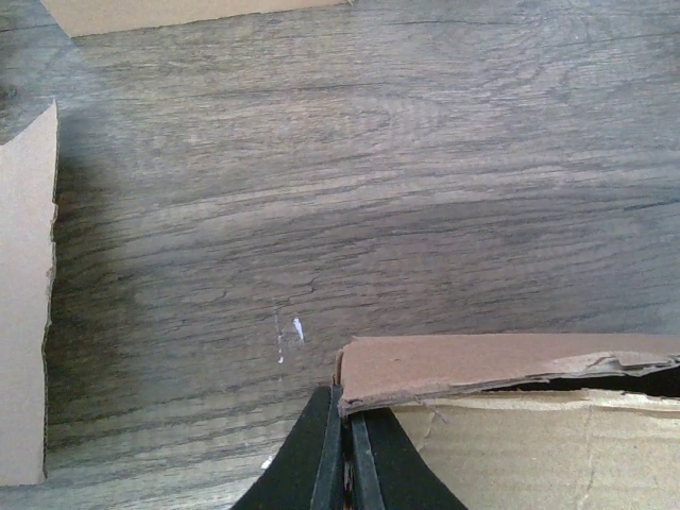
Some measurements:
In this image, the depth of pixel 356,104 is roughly 246 millimeters.
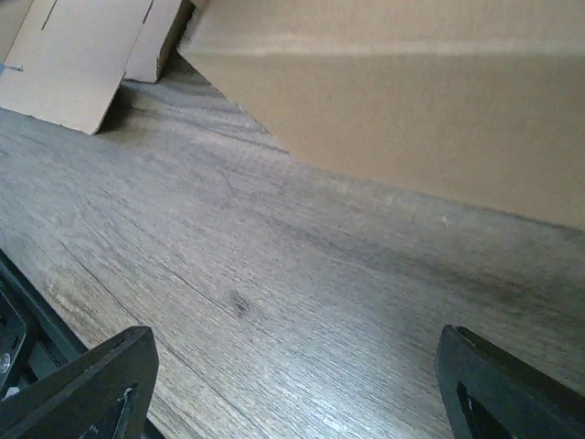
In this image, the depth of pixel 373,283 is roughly 164 millimeters.
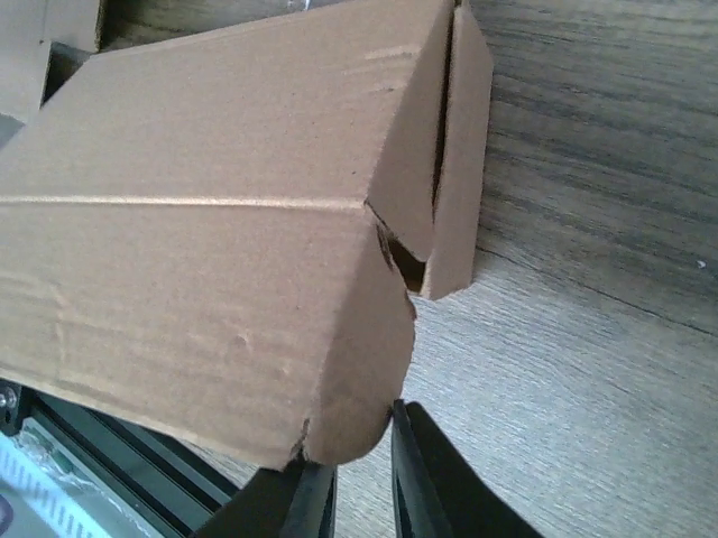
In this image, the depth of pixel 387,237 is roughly 97 millimeters.
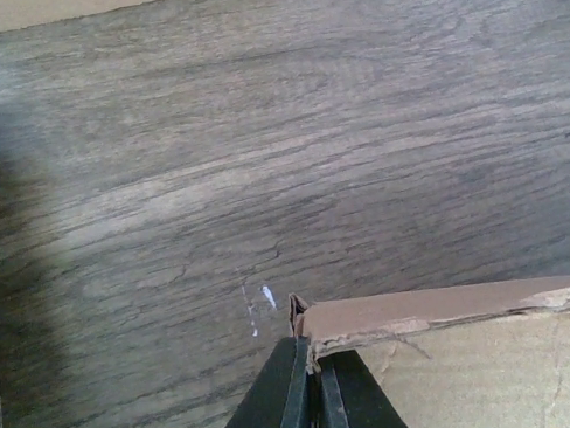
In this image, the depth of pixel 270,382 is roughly 73 millimeters.
